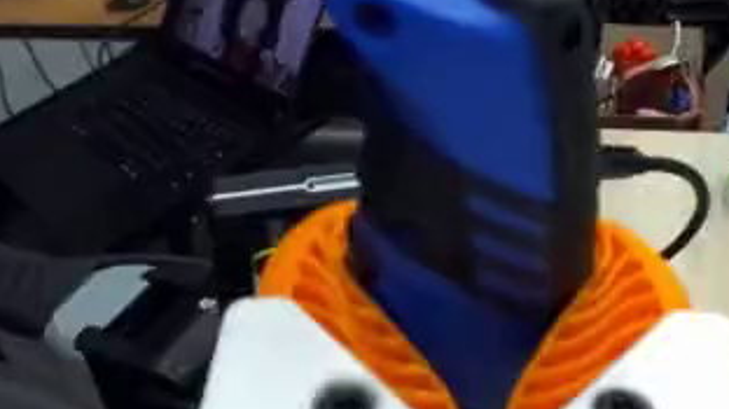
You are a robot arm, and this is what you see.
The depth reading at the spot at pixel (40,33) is 163 cm.
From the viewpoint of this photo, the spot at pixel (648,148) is 80 cm away.
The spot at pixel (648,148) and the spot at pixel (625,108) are 25 cm apart.
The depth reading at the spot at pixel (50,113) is 106 cm.
